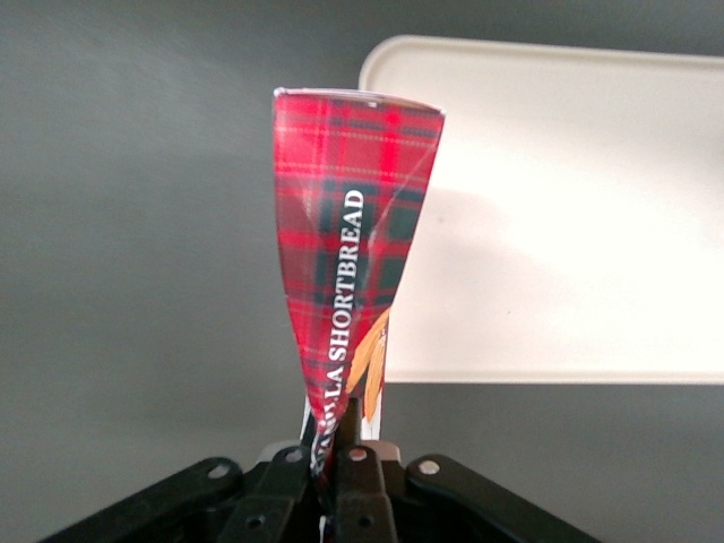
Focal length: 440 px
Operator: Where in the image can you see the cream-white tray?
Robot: (554, 215)
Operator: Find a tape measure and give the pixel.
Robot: There isn't a tape measure in this view.
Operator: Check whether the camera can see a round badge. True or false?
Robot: false
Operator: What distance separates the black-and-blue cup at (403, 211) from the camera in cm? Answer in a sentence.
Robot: This photo doesn't show any black-and-blue cup.
